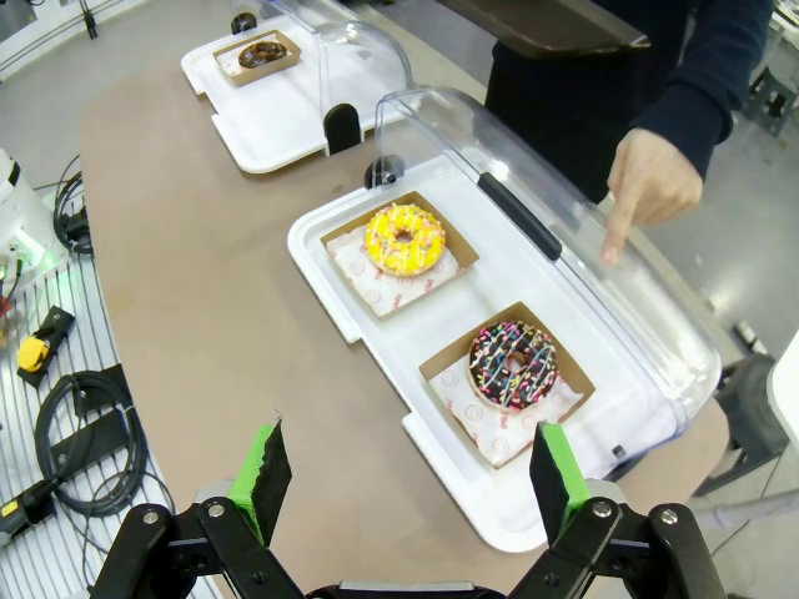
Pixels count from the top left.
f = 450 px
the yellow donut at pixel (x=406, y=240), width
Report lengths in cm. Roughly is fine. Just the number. 9
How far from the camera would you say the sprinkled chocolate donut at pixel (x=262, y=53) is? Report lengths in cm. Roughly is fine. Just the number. 73
